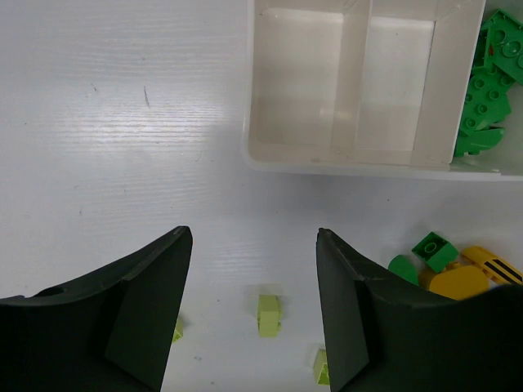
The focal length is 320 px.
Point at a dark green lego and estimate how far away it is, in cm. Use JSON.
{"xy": [435, 249], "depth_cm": 33.6}
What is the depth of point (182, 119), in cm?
30.4
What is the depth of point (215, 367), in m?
0.380
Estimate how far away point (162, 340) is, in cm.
10.9
